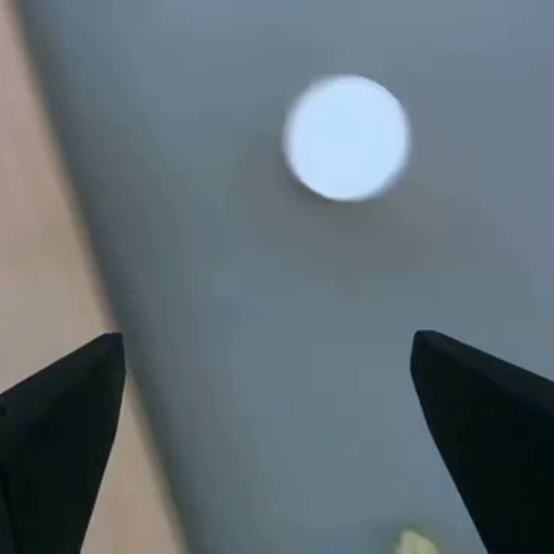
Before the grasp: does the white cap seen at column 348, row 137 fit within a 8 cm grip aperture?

Yes.

